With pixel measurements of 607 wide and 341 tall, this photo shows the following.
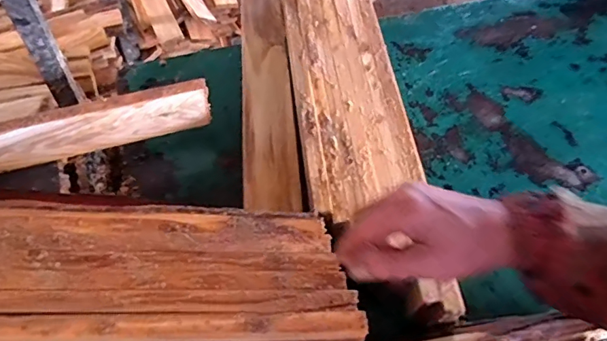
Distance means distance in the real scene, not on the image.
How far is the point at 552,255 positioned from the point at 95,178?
1.732 feet

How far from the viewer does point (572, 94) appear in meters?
0.748

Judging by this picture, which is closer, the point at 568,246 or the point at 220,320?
the point at 568,246

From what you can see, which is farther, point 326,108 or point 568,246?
point 326,108

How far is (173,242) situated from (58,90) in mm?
473

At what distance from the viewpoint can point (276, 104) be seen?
69.1 cm

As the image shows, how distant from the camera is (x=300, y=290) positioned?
1.511ft

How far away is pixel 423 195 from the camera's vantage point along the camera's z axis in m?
0.366

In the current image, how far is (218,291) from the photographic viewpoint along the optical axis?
45.5 centimetres

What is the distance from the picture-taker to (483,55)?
78.3 centimetres

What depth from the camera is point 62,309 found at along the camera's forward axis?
1.430 ft

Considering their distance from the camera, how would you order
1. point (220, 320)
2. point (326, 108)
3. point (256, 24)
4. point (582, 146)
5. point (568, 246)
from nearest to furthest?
1. point (568, 246)
2. point (220, 320)
3. point (326, 108)
4. point (582, 146)
5. point (256, 24)

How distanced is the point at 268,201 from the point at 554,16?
63.2 centimetres

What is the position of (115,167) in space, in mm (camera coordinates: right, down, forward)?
(-260, -5, 648)

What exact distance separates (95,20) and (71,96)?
40.3 centimetres

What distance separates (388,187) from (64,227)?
13.78 inches

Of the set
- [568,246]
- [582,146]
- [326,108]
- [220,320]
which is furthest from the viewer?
[582,146]

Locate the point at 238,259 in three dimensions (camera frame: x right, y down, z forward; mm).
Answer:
(-65, 87, 477)

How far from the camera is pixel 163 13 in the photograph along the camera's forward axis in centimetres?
144.3

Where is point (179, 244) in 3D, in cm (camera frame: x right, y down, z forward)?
(-12.6, 7.4, 48.0)

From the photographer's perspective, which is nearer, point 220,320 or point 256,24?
point 220,320

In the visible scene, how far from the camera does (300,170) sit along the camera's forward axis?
0.616m

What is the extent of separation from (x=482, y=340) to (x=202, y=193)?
0.362 metres
